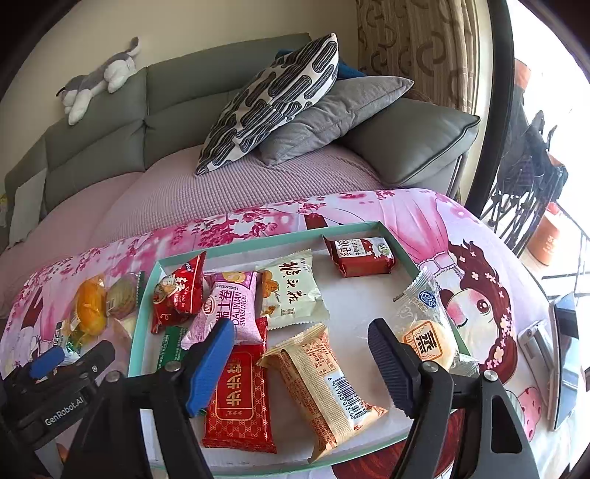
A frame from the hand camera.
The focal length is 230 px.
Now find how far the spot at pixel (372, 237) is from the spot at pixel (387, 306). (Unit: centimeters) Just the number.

9.6

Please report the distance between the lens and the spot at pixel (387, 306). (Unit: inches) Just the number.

8.5

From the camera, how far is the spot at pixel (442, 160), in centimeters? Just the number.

38.8

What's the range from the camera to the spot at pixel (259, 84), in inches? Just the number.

14.1

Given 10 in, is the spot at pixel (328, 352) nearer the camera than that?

Yes

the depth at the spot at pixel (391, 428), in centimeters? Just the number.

13.3

